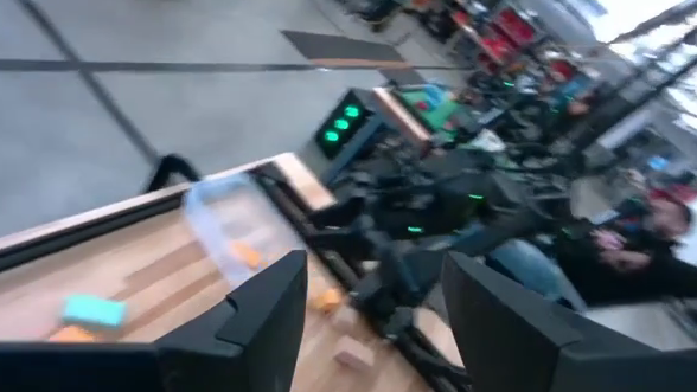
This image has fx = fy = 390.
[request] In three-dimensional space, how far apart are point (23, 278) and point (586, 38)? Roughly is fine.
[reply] 5.6 meters
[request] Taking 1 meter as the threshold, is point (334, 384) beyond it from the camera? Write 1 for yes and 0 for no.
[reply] 0
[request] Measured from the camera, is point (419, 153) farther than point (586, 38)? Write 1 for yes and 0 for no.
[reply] 0
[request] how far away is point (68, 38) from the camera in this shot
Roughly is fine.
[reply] That's 2.0 meters.
